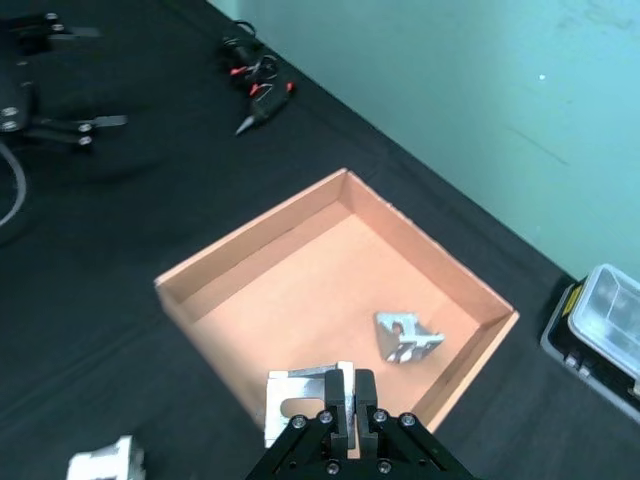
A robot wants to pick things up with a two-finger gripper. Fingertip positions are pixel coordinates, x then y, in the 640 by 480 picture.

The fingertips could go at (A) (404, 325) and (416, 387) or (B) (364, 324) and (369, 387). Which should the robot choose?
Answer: A

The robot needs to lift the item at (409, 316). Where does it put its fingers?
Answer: [[366, 319], [443, 364]]

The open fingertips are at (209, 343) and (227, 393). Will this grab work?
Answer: No

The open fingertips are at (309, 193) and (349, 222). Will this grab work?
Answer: No

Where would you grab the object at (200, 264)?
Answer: [[278, 201], [318, 232]]

